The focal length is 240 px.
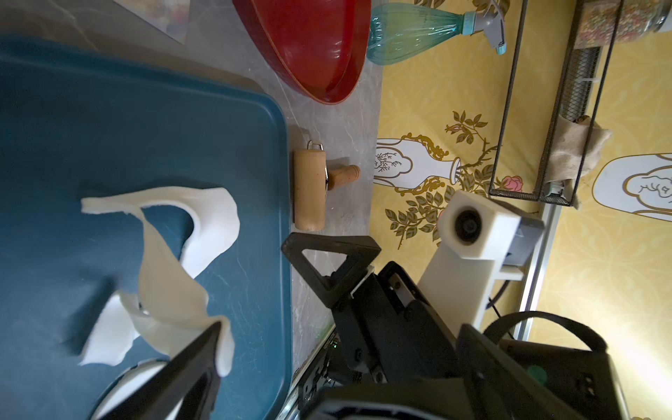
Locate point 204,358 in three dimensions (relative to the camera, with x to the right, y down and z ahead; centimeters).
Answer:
(-4.6, 5.0, 8.1)

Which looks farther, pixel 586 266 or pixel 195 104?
pixel 586 266

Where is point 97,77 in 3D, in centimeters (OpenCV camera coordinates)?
(-13.0, -6.3, 12.5)

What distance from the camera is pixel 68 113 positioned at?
0.118 m

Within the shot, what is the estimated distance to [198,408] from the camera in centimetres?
7.9

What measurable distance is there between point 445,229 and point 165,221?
0.190 m

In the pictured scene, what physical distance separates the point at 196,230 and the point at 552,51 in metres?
0.722

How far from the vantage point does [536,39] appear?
504 mm

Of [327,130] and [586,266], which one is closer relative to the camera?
[327,130]

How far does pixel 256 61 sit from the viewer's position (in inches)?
8.83

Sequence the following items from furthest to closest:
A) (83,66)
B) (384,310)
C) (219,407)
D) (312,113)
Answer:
(312,113), (219,407), (384,310), (83,66)

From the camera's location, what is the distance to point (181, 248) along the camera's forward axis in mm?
177

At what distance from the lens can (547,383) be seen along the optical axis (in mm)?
149

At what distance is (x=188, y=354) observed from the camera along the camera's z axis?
76 mm

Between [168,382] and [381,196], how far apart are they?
0.670m

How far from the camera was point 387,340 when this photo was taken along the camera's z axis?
0.161 meters

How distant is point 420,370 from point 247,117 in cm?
22.8

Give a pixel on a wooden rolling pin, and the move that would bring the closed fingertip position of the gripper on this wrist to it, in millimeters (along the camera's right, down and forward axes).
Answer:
(308, 189), offset (-35, -67, 190)
